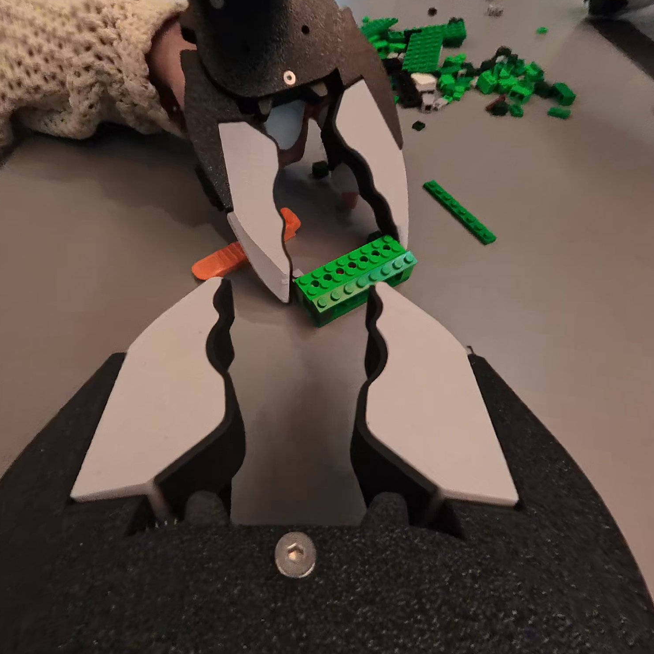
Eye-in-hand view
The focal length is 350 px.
[INFO] the point at x=397, y=178 vs the point at x=53, y=578 nearer camera: point at x=53, y=578
[INFO] camera-to-point at x=182, y=516 distance (mm): 67
[INFO] nearest pick (the point at x=31, y=79, the point at x=121, y=359): point at x=121, y=359
[INFO] the point at x=593, y=303 depth estimate (mm): 212
